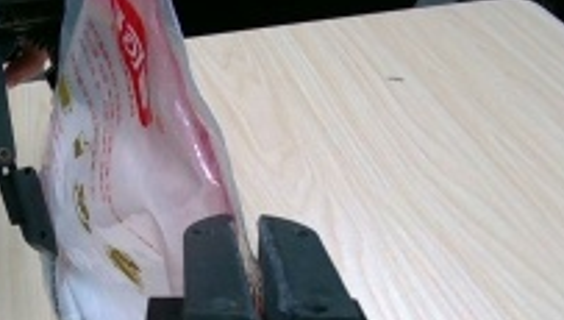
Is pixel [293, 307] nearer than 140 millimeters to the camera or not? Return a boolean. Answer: true
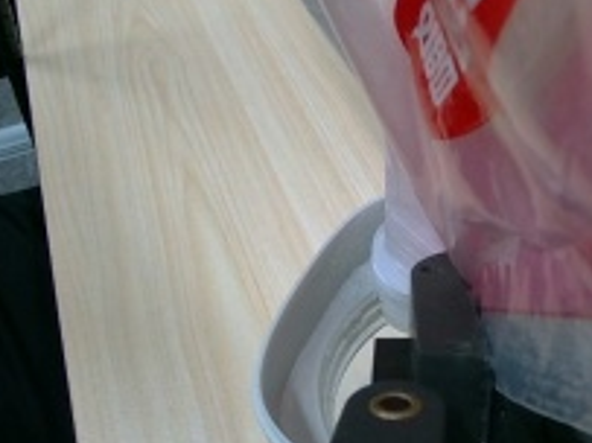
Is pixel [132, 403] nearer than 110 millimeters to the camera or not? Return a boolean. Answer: false
